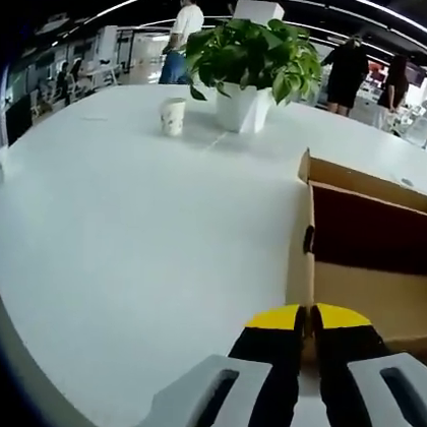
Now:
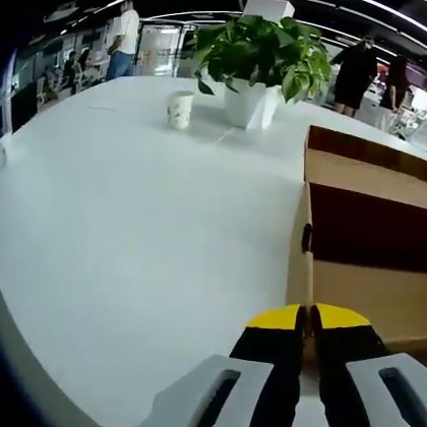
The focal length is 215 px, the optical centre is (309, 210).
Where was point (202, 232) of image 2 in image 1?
[199, 237]
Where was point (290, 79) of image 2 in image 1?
[280, 81]
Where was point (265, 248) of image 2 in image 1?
[262, 250]
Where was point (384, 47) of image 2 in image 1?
[374, 44]
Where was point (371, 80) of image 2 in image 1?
[363, 78]
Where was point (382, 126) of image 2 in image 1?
[379, 125]
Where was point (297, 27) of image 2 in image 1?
[285, 29]
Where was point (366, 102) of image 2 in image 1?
[359, 100]
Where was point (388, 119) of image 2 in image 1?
[385, 118]
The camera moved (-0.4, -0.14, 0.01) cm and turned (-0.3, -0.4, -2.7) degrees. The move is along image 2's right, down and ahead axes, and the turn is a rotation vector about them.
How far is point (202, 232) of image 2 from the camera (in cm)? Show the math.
Match in image 1: (199, 237)
Lens distortion: too large to triangulate
Estimated depth: about 23.8 cm
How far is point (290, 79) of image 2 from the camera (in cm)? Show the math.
Match in image 1: (280, 81)
Lens distortion: too large to triangulate
Estimated depth: about 36.1 cm
